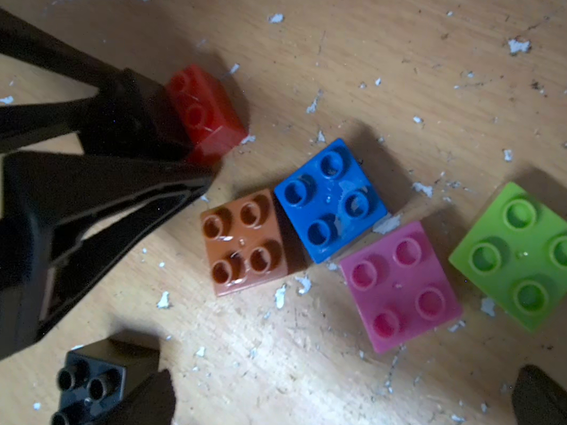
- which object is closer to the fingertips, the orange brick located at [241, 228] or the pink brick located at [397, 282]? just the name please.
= pink brick
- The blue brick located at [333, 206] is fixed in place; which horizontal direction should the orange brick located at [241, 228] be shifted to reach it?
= right
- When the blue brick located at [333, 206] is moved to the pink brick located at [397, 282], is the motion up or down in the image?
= down
